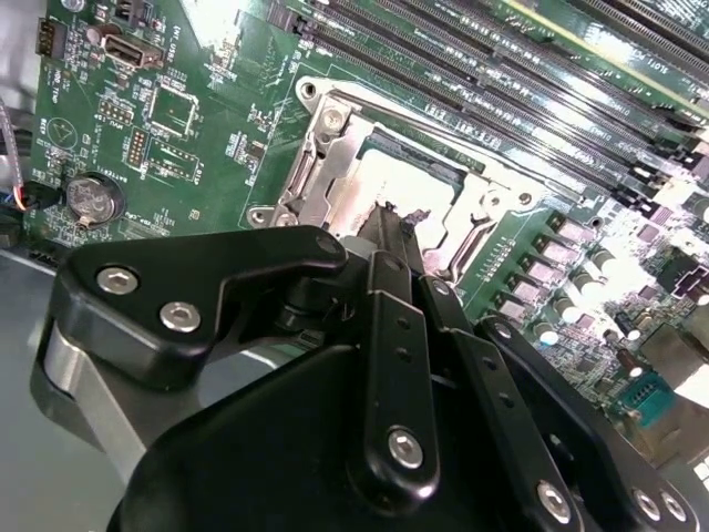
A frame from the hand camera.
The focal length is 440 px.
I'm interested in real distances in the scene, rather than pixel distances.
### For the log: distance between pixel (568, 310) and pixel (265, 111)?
5.9 inches

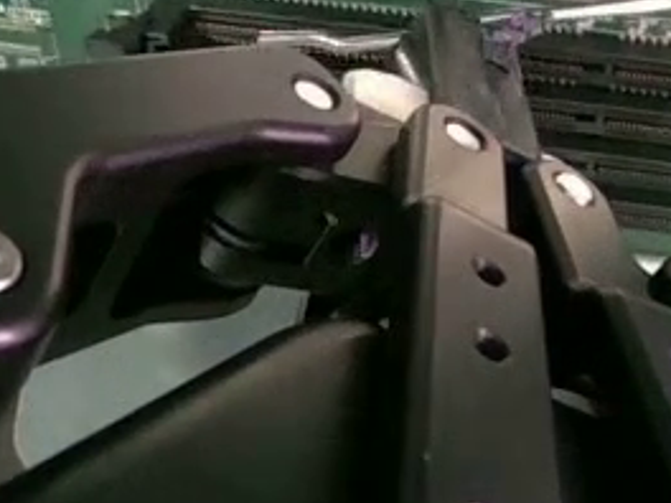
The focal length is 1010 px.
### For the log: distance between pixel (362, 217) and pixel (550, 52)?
2.4 inches

